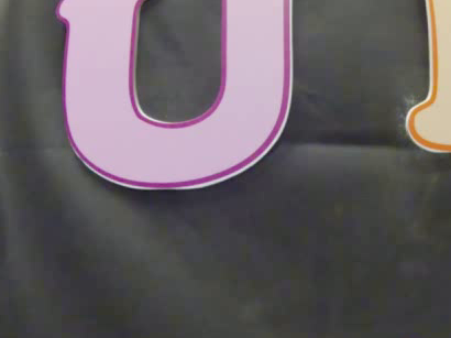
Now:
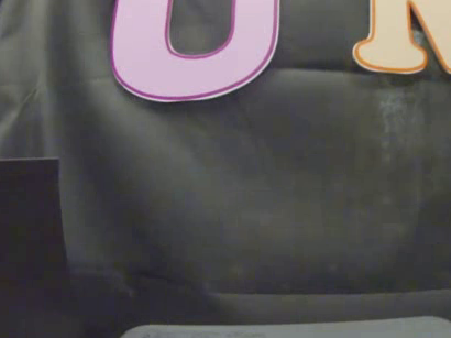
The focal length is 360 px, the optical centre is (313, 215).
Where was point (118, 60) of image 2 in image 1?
[72, 122]
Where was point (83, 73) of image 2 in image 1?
[35, 137]
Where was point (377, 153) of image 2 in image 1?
[430, 256]
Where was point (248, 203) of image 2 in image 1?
[258, 321]
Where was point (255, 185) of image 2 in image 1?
[267, 300]
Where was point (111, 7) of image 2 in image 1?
[62, 44]
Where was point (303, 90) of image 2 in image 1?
[330, 172]
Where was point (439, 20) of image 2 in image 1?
out of view
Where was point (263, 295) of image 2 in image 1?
out of view
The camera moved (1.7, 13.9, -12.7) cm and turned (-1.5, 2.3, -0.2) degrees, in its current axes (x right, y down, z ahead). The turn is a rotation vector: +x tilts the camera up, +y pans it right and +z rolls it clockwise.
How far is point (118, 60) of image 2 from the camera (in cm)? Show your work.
In image 1: (72, 122)
Lens distortion: too large to triangulate
Estimated depth ≈ 42.9 cm
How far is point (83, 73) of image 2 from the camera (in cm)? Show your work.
In image 1: (35, 137)
Lens distortion: too large to triangulate
Estimated depth ≈ 42.9 cm
